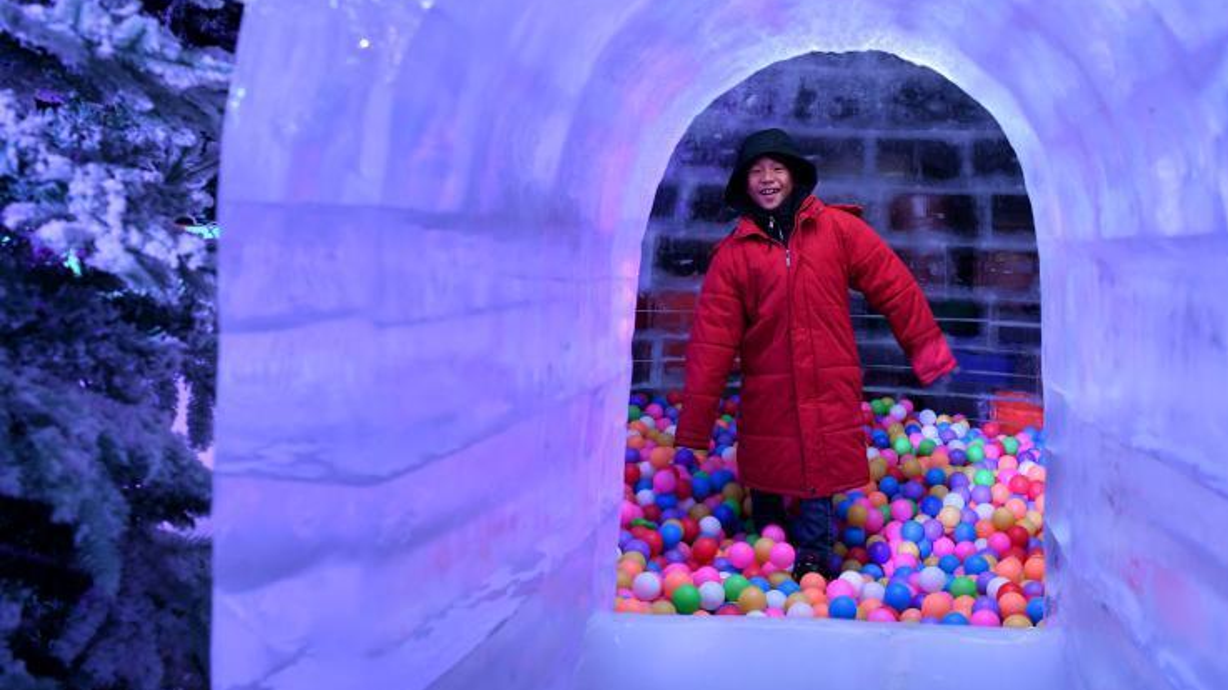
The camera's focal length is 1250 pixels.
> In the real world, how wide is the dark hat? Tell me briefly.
The true width of the dark hat is 0.23 m.
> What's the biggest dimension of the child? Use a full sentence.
The actual length of the child is close to 1.25 m.
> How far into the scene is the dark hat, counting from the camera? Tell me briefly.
The camera depth at the dark hat is 3.48 m.
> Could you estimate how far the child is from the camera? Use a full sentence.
The child has a depth from the camera of 3.49 m.
